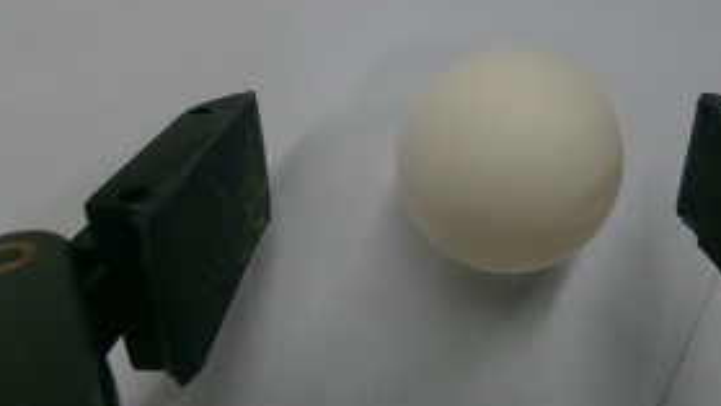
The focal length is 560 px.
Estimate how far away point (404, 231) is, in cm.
11.3
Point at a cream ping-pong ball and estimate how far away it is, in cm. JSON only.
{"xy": [510, 140], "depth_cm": 8.3}
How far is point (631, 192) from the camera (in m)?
0.129
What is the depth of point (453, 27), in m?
0.135
